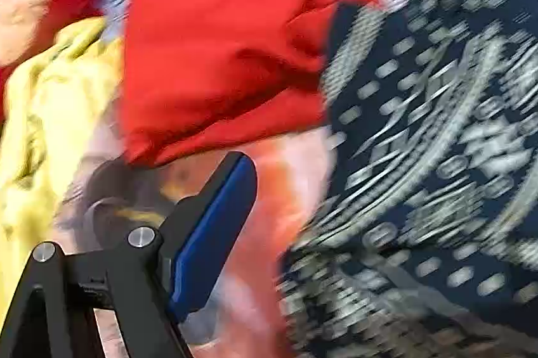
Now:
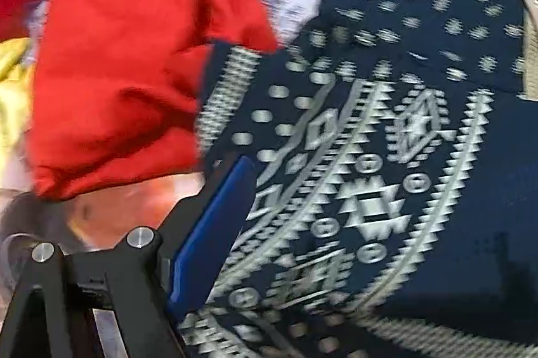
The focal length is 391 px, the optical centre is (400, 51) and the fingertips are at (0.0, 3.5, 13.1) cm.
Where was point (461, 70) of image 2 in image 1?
out of view
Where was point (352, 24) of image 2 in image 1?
out of view
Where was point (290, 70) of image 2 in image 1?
[410, 30]
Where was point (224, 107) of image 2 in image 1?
[350, 63]
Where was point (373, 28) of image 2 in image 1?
out of view
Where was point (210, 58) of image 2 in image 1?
[335, 18]
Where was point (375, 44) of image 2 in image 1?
[479, 10]
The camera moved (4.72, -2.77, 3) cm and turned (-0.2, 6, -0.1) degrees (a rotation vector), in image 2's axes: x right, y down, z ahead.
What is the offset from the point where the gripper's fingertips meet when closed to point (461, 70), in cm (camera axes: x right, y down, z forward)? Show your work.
Same point in image 1: out of view, so can't triangulate
Depth by eye ≈ 25.1 cm
Right of the camera = (x - centre x) × depth / focal length = (461 - 400) × 25.1 / 391 = 3.9 cm
Down from the camera = (y - centre y) × depth / focal length = (70 - 51) × 25.1 / 391 = 1.2 cm
Offset = (right, down, depth) - fingertips = (3.9, 1.2, 25.1) - (0.0, 3.5, 13.1) = (3.9, -2.3, 12.0) cm
Would the fingertips close on that exact spot? no
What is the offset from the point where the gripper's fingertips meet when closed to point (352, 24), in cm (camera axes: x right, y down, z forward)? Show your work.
Same point in image 1: out of view, so can't triangulate
Depth by eye ≈ 26.5 cm
Right of the camera = (x - centre x) × depth / focal length = (352 - 400) × 26.5 / 391 = -3.3 cm
Down from the camera = (y - centre y) × depth / focal length = (24 - 51) × 26.5 / 391 = -1.8 cm
Offset = (right, down, depth) - fingertips = (-3.3, -1.8, 26.5) - (0.0, 3.5, 13.1) = (-3.3, -5.3, 13.4) cm
Would the fingertips close on that exact spot? no
